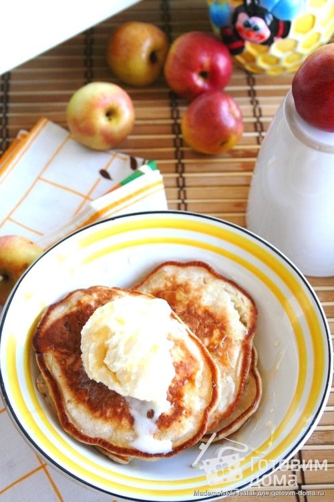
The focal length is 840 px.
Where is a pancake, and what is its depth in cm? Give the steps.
Location: (114, 407)
Opposite edges: (34, 334), (204, 433)
Span in pixels = √((204 - 34)² + (433 - 334)²) = 197 px
True span ≈ 10.9 cm
Distance = focal length × true span / span in pixels = 840 × 10.9 / 197 = 46.5 cm
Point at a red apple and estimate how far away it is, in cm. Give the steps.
Location: (197, 64)
Opposite edges: (166, 80), (227, 49)
Span in pixels = √((227 - 166)² + (80 - 49)²) = 68 px
True span ≈ 5.4 cm
Distance = focal length × true span / span in pixels = 840 × 5.4 / 68 = 66.7 cm
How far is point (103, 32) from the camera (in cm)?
74.4
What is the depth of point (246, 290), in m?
0.520
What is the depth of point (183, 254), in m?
0.534
